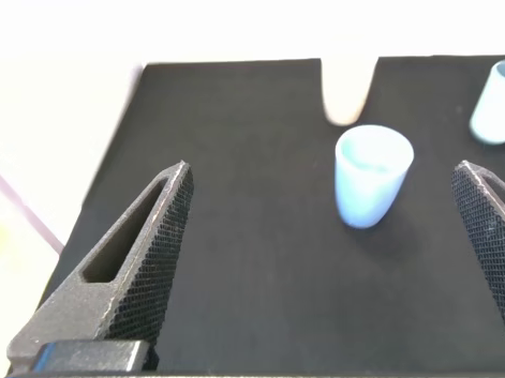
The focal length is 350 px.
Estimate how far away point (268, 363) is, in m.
0.313
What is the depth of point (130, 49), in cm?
65.9
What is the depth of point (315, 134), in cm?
54.5
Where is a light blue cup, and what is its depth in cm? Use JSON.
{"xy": [375, 154], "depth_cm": 39.1}
